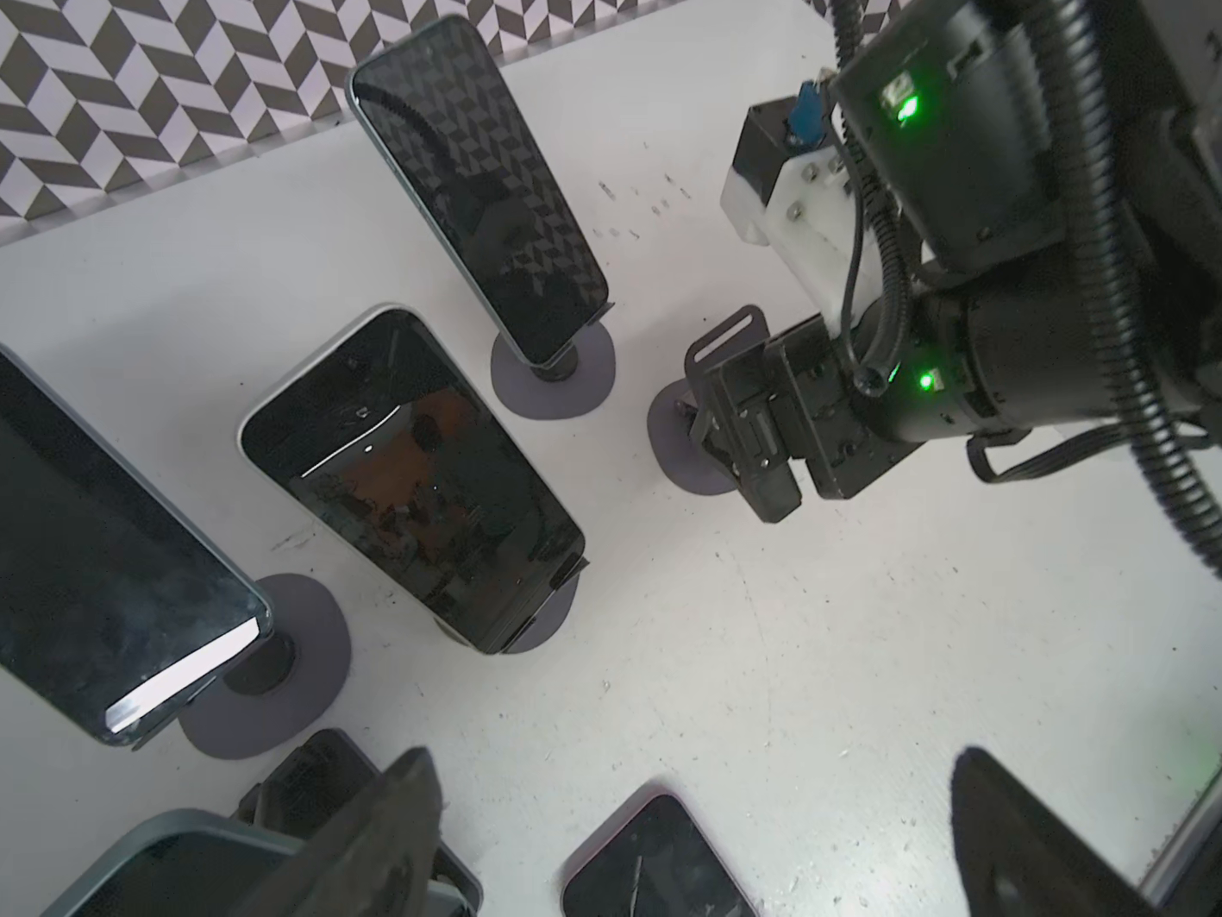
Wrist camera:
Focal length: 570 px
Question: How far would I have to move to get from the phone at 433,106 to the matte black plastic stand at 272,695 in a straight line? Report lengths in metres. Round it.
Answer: 0.29

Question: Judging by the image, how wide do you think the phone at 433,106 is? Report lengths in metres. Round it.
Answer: 0.07

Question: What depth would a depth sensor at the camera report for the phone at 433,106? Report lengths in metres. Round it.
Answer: 0.26

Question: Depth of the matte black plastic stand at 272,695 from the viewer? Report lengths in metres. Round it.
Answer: 0.30

